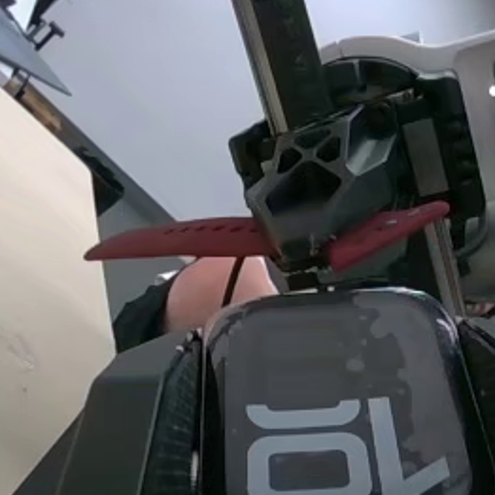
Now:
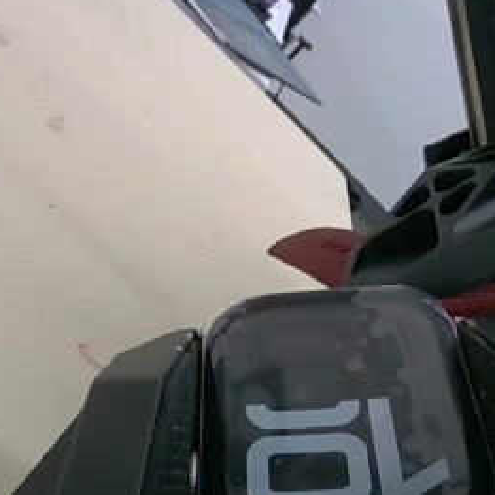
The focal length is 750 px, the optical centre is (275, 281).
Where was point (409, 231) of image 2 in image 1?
moved
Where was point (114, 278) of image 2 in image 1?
out of view
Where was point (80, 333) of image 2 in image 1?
out of view
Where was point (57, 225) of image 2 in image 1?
out of view
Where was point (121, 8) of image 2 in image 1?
out of view
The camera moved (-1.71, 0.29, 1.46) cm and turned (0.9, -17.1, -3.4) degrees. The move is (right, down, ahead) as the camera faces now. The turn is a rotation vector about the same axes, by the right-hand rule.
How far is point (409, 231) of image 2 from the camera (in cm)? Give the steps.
Same point in image 1: it moved, so can't triangulate
Depth ≈ 13.1 cm
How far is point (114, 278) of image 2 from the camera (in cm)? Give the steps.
Same point in image 1: out of view, so can't triangulate
Depth ≈ 26.4 cm
